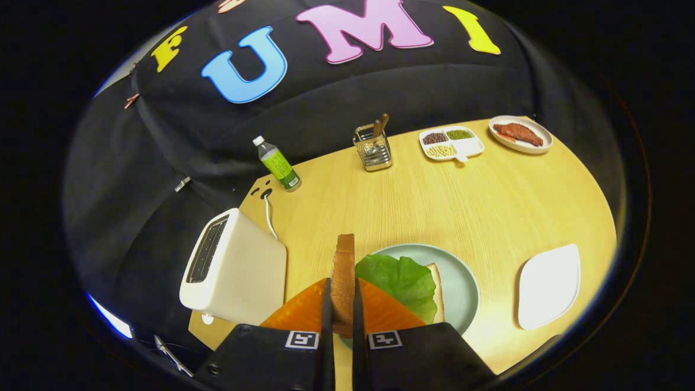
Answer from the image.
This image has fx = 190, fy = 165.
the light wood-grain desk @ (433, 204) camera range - 0.35 m.
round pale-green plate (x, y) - (463, 281)
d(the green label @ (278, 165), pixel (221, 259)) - 0.40 m.
